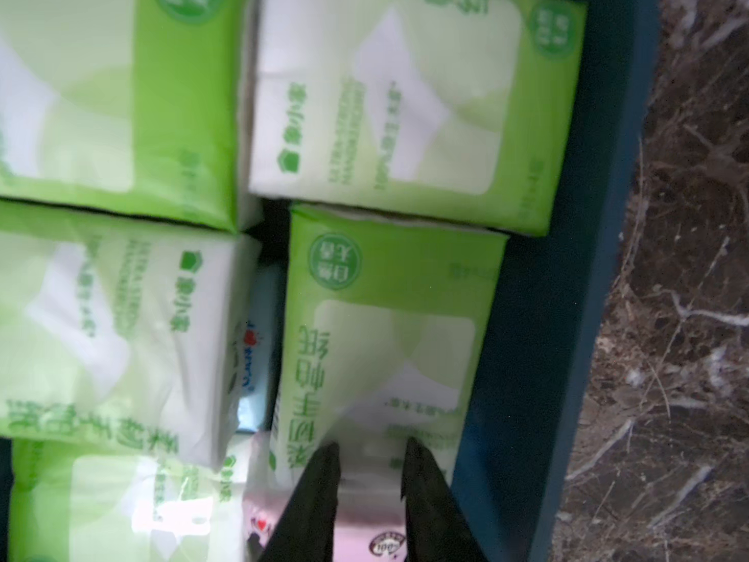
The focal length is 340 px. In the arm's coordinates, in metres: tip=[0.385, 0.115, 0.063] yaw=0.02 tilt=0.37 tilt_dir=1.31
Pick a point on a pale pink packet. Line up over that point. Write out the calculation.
Pale pink packet: pixel (369, 528)
Spot straight below the gripper: (368, 460)
Gap right in the image ≈ 0.001 m
Gap up in the image ≈ -0.018 m
Image right, in the arm's axes = (cos(yaw), sin(yaw)) = (cos(0.02), sin(0.02)) = (1.000, 0.020)
Image up, in the arm's axes = (-sin(yaw), cos(yaw)) = (-0.020, 1.000)
Move = gap right × image right + gap up × image up = 0.001 × (1.000, 0.020) + (-0.018) × (-0.020, 1.000) = (0.001, -0.018) m
Goal = tip + move = (0.385, 0.115) + (0.001, -0.018) = (0.386, 0.097) m
Distance to move = √(0.001² + (-0.018)²) = 0.018 m
Lined up to begin with (within 0.02 m)? 0.018 < 0.02, so yes
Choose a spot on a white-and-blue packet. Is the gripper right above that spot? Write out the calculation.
White-and-blue packet: pixel (260, 353)
Spot straight below the gripper: (368, 460)
Gap right in the image ≈ -0.032 m
Gap up in the image ≈ 0.025 m
Image right, in the arm's axes = (cos(yaw), sin(yaw)) = (cos(0.02), sin(0.02)) = (1.000, 0.020)
Image up, in the arm's axes = (-sin(yaw), cos(yaw)) = (-0.020, 1.000)
Move = gap right × image right + gap up × image up = -0.032 × (1.000, 0.020) + 0.025 × (-0.020, 1.000) = (-0.033, 0.024) m
Goal = tip + move = (0.385, 0.115) + (-0.033, 0.024) = (0.352, 0.139) m
Distance to move = √((-0.033)² + 0.024²) = 0.041 m
Lined up (within 0.02 m)? 0.041 ≥ 0.02, so no
